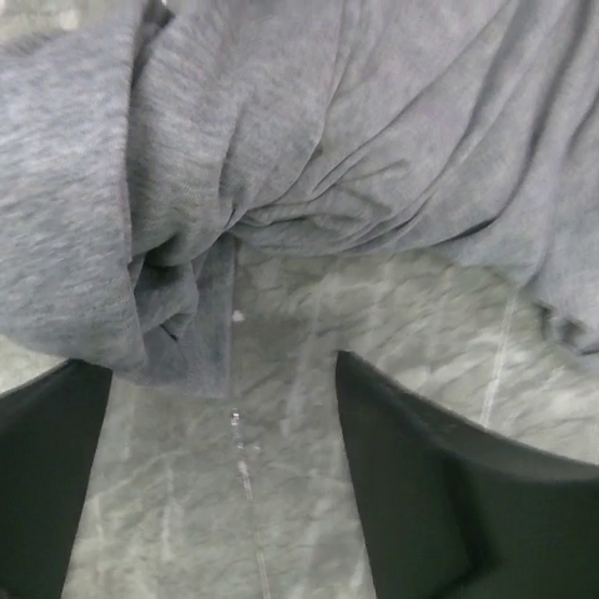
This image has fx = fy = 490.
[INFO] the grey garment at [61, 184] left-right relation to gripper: Left
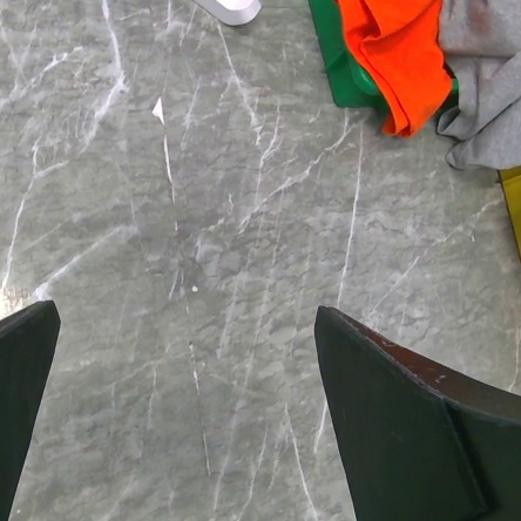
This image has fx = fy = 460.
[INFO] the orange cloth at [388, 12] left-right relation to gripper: Right
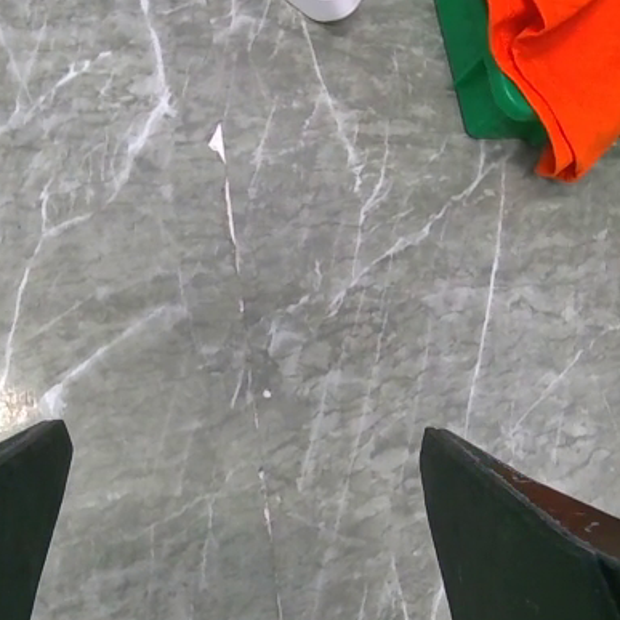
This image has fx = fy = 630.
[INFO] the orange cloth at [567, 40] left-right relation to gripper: Right
